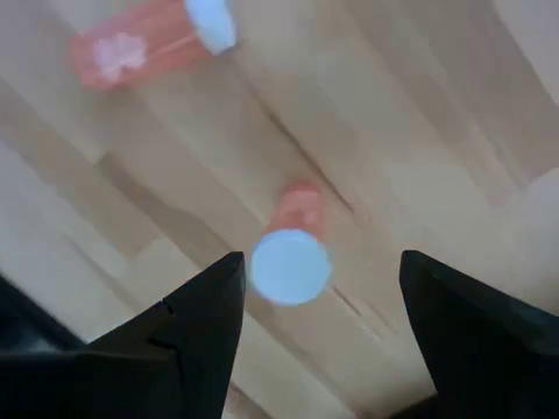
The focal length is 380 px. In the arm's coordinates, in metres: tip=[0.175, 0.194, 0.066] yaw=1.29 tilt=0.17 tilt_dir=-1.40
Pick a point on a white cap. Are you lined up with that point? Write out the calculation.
White cap: pixel (291, 267)
Spot straight below the gripper: (342, 180)
Offset right in the picture ~ -0.014 m
Offset up in the picture ~ -0.009 m
Picture right, in the arm's axes = (cos(yaw), sin(yaw)) = (cos(1.29), sin(1.29)) = (0.277, 0.961)
Picture up, in the arm's axes = (-sin(yaw), cos(yaw)) = (-0.961, 0.277)
Move = offset right * picture right + offset up * picture up = -0.014 * (0.277, 0.961) + (-0.009) * (-0.961, 0.277) = (0.005, -0.016) m
New position = tip + move = (0.175, 0.194) + (0.005, -0.016) = (0.180, 0.178) m
Distance to move = sqrt(0.005**2 + (-0.016)**2) = 0.017 m
Lined up (within 0.02 m)? 0.017 < 0.02, so yes
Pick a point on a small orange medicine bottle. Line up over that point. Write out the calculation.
Small orange medicine bottle: pixel (172, 33)
Spot straight below the gripper: (342, 180)
Offset right in the picture ~ -0.074 m
Offset up in the picture ~ 0.063 m
Picture right, in the arm's axes = (cos(yaw), sin(yaw)) = (cos(1.29), sin(1.29)) = (0.277, 0.961)
Picture up, in the arm's axes = (-sin(yaw), cos(yaw)) = (-0.961, 0.277)
Move = offset right * picture right + offset up * picture up = -0.074 * (0.277, 0.961) + 0.063 * (-0.961, 0.277) = (-0.081, -0.054) m
New position = tip + move = (0.175, 0.194) + (-0.081, -0.054) = (0.094, 0.140) m
Distance to move = sqrt((-0.081)**2 + (-0.054)**2) = 0.097 m
Lined up before moving (within 0.02 m)? 0.097 >= 0.02, so no
